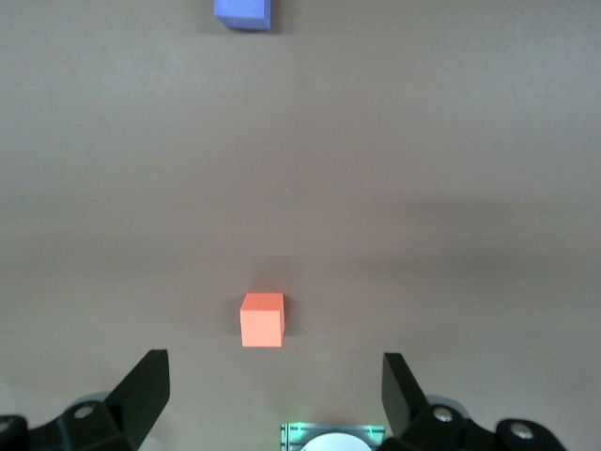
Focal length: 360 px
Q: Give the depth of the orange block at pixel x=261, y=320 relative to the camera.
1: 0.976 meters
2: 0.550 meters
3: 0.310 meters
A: 2: 0.550 meters
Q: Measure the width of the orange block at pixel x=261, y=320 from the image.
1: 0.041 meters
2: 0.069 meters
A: 2: 0.069 meters
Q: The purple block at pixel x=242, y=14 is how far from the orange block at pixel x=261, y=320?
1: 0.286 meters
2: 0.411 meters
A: 2: 0.411 meters
